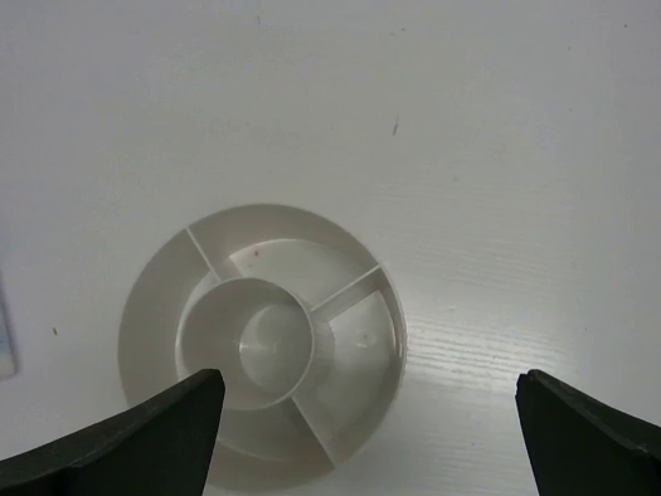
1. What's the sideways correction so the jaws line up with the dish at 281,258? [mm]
I'd say 57 mm to the left.
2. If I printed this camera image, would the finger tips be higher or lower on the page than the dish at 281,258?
The finger tips are lower in the camera image.
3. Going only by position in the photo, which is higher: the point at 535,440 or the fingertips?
In the photo, the fingertips appear higher than the point at 535,440.
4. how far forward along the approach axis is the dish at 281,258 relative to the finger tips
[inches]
5.8 in more.
